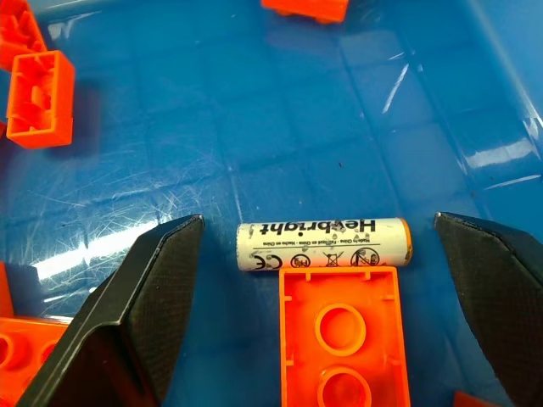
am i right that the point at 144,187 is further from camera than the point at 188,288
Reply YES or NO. YES
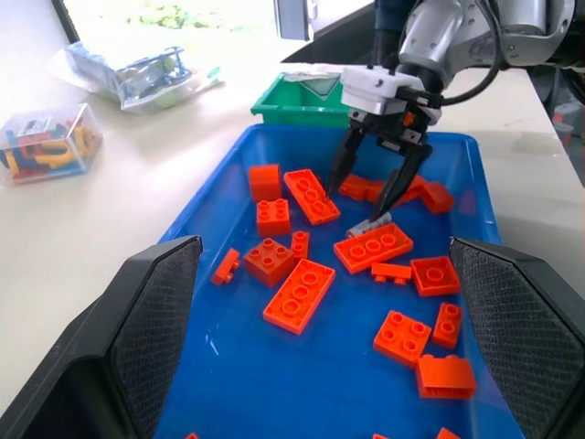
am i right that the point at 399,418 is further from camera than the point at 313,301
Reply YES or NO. NO
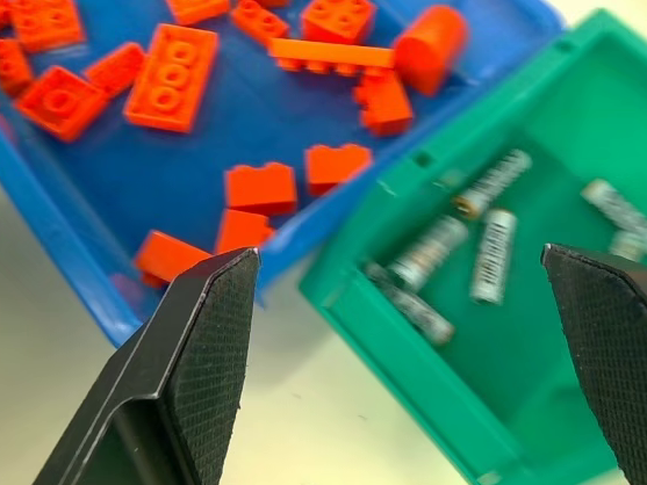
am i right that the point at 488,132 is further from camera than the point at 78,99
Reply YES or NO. NO
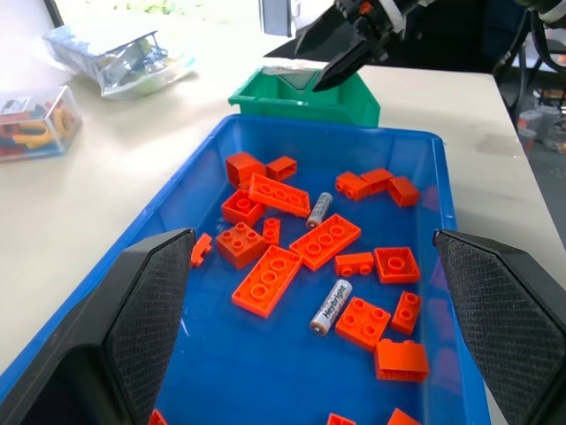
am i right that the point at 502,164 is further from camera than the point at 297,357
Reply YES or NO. YES
